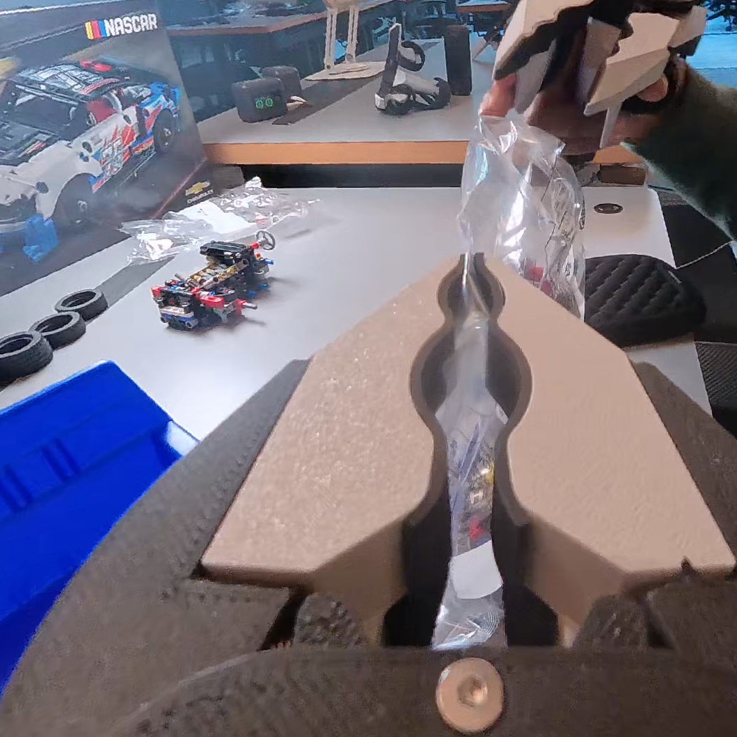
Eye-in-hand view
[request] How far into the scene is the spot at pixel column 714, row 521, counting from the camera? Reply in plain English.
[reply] Somewhere near 2.6 in.
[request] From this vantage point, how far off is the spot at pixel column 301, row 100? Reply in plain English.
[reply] 40.4 in or so.
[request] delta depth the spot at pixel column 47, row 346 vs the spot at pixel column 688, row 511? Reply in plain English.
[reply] Close to 19.5 in.
